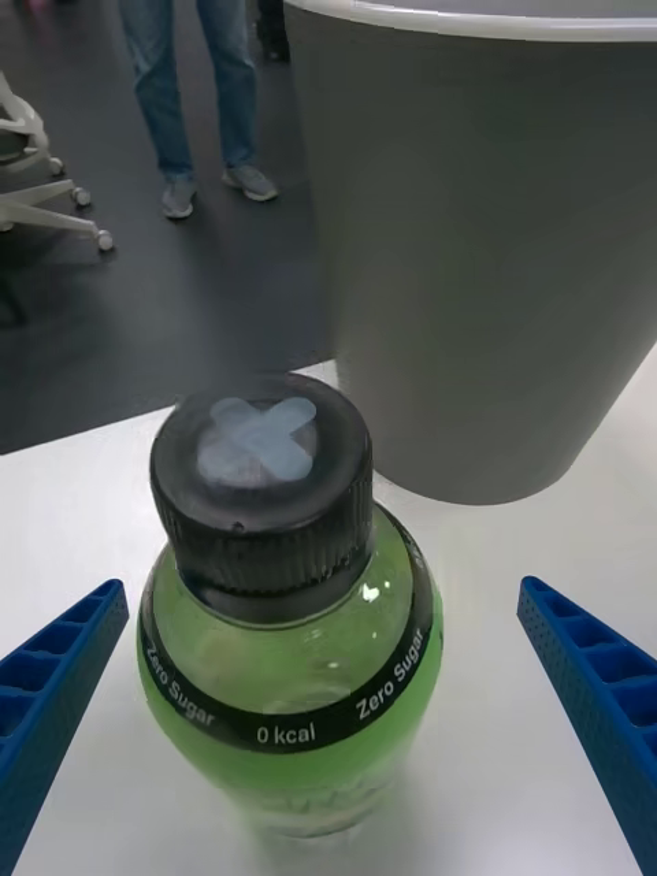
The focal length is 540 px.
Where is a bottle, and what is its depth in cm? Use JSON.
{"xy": [288, 637], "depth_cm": 8.3}
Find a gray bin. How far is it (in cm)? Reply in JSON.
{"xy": [489, 253], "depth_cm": 18.1}
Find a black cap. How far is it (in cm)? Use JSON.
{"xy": [256, 500], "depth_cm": 6.6}
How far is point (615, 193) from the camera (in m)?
0.158
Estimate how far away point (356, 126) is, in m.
0.173
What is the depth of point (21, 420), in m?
1.382
